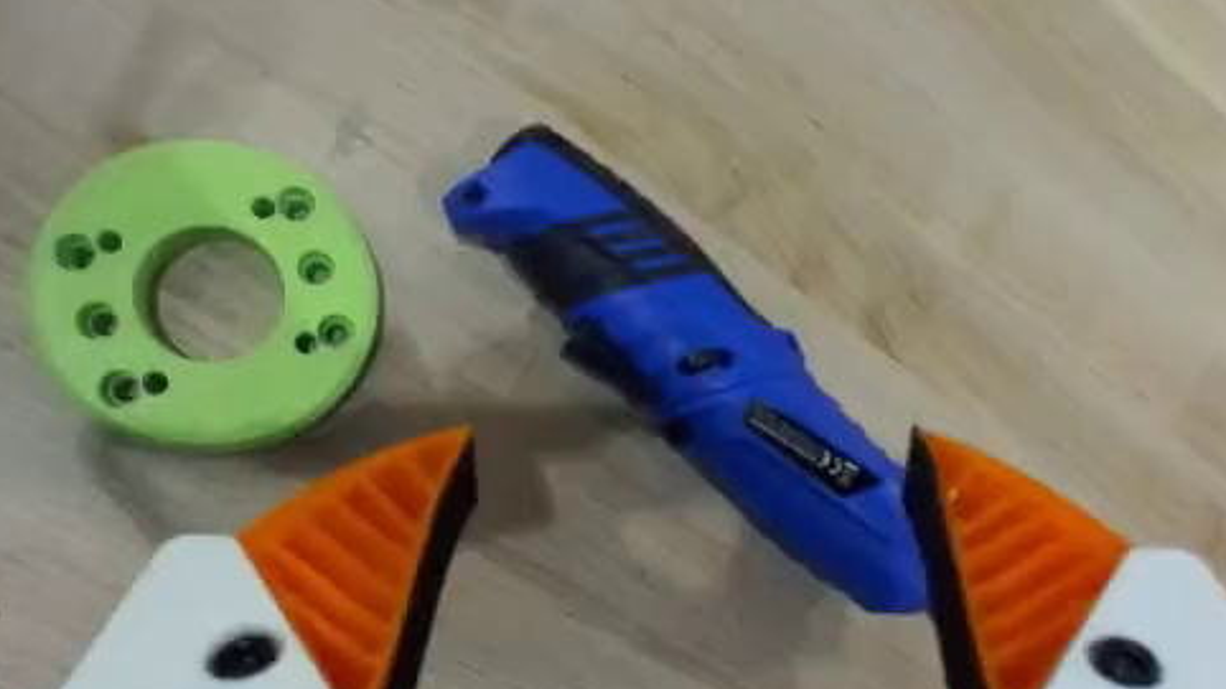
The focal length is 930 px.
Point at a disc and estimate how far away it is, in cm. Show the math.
Position in the image: (207, 293)
Endpoints: (204, 141), (204, 448)
Span in the image = 448 - 141 = 307 px
Real span ~ 8.3 cm
Distance = focal length * real span / span in the image = 930 * 8.3 / 307 = 25.1 cm
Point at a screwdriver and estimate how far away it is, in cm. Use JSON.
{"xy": [700, 395], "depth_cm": 25.1}
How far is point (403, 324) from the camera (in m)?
0.28
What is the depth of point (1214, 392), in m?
0.35
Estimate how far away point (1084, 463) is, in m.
0.34
